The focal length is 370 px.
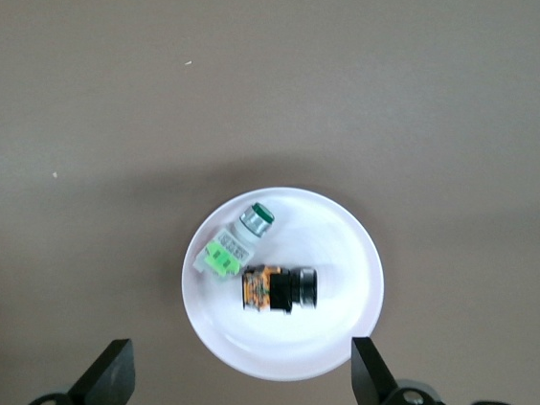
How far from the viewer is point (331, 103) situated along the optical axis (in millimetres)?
330

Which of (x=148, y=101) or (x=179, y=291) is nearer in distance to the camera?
(x=148, y=101)

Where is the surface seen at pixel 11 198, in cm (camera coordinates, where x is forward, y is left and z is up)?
(35.9, 25.5, 0.4)

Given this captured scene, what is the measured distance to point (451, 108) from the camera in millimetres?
325

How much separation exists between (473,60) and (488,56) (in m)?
0.013

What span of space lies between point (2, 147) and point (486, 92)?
44.9cm

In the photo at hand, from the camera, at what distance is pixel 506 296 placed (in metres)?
0.345

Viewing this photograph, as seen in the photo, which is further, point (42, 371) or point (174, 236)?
point (42, 371)

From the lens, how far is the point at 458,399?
36.1 centimetres

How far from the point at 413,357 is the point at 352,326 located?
0.229 feet

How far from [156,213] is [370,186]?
202mm

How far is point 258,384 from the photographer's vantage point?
37.1 cm

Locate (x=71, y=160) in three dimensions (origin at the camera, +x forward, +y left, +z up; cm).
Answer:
(35.0, 19.0, 4.0)

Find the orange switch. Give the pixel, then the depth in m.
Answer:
(279, 288), 0.326 m

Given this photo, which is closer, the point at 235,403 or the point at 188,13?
the point at 188,13

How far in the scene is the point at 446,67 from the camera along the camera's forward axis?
32.1cm

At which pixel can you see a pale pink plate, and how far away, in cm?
(341, 237), 34.2 cm

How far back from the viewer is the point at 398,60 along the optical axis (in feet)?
1.057

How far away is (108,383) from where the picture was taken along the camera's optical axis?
0.123m
